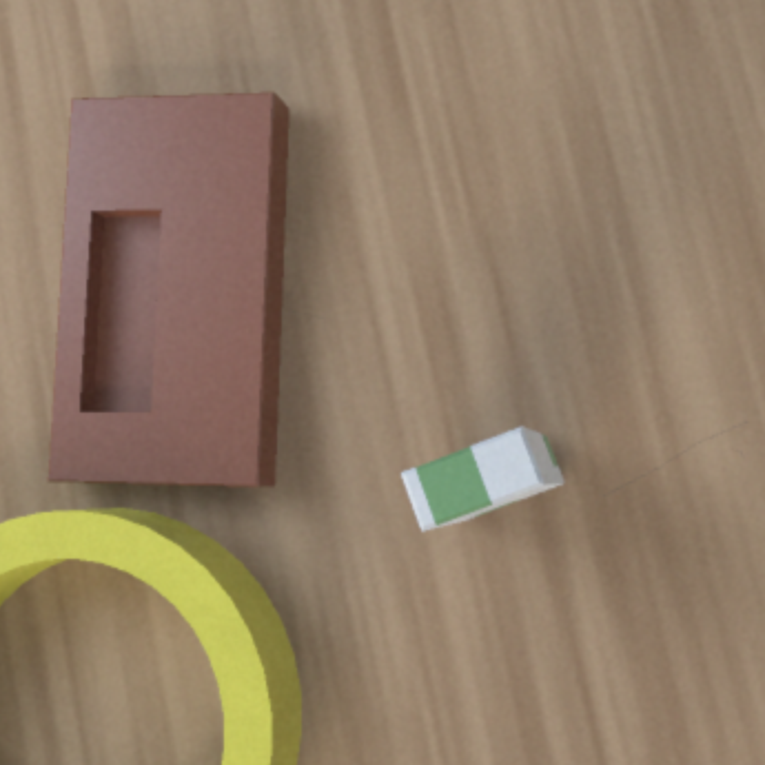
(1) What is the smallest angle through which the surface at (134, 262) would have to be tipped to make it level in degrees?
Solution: 0 degrees
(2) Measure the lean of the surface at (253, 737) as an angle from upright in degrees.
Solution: 90 degrees
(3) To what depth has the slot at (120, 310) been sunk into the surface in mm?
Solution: 8 mm
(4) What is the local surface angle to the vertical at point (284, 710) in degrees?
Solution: 0 degrees
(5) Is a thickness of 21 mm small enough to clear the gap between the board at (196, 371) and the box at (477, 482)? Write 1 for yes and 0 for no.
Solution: 1
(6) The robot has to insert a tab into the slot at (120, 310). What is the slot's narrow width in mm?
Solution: 18 mm
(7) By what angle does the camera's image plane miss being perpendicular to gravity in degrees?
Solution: 13 degrees
